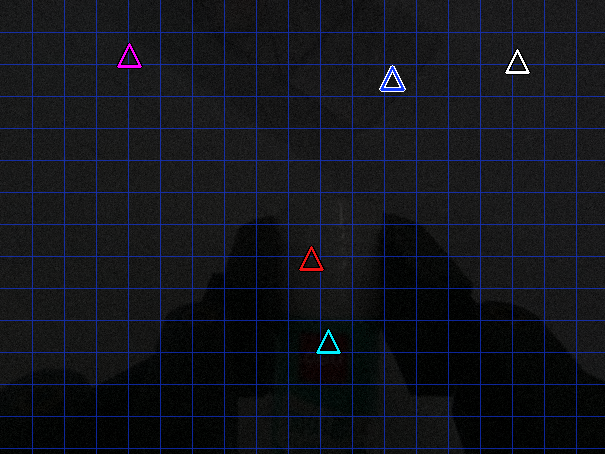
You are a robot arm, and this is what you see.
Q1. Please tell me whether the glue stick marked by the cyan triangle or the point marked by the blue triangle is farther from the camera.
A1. The point marked by the blue triangle.

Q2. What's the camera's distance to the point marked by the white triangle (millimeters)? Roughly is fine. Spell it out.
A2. One hundred seventy millimetres.

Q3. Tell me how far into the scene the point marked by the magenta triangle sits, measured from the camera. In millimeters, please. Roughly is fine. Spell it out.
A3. One hundred eighty-seven millimetres.

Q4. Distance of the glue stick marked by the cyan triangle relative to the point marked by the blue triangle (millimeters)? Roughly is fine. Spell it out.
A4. One hundred thirty-two millimetres.

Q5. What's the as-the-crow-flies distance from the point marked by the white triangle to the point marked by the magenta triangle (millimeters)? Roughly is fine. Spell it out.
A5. One hundred sixty-nine millimetres.

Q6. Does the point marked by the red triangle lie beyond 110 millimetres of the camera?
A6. No.

